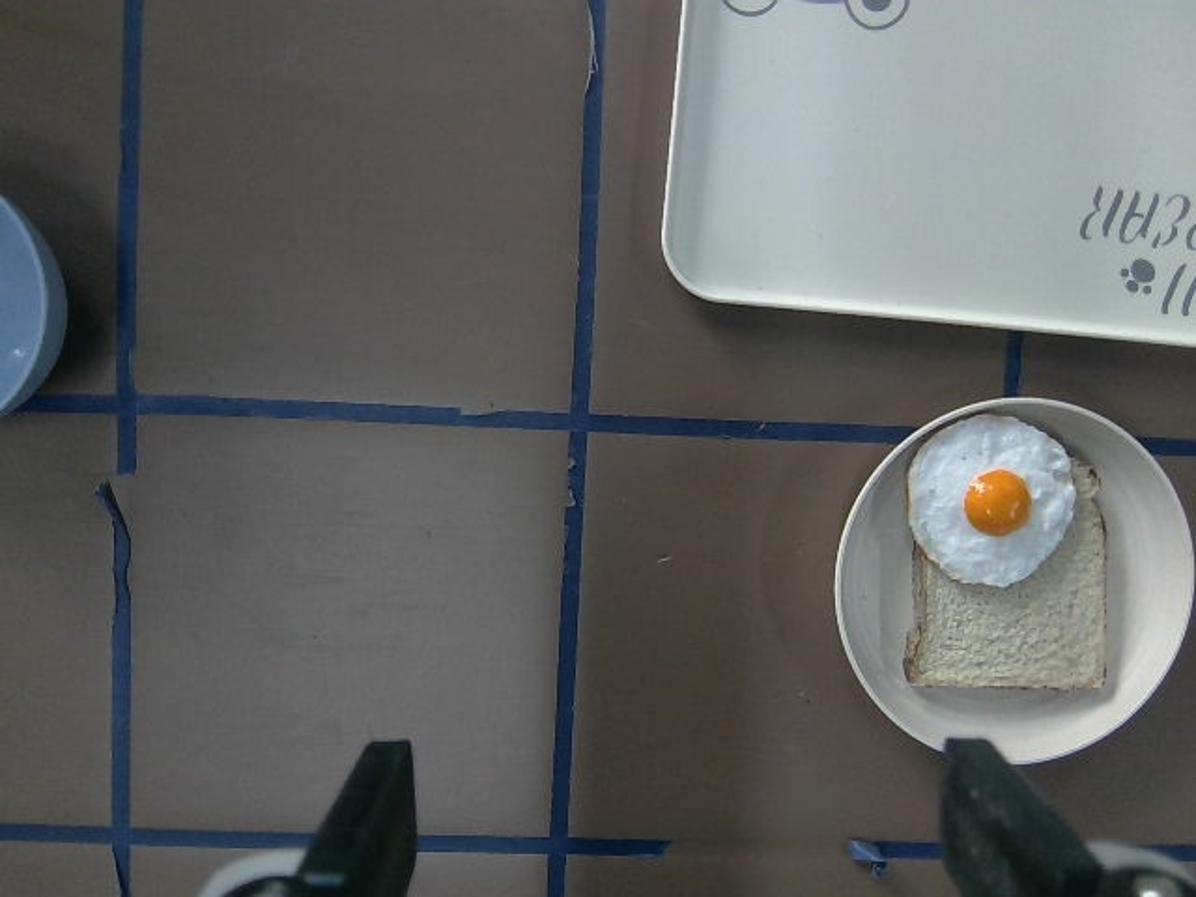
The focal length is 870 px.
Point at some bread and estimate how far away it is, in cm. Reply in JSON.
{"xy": [1032, 634], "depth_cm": 47.1}
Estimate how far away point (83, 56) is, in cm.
44.7
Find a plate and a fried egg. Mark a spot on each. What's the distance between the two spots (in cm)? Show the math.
Plate: pixel (1032, 724), depth ≈ 48.1 cm
Fried egg: pixel (991, 484), depth ≈ 45.0 cm
Difference across the image ≈ 13.9 cm
Depth difference = 48.1 - 45.0 = 3.1 cm
Total distance = √(difference across the image² + depth difference²) = √(13.9² + 3.1²) = 14.2 cm
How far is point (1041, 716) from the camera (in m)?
0.483
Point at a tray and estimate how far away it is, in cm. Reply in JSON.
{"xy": [927, 159], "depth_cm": 47.1}
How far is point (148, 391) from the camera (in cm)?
45.9
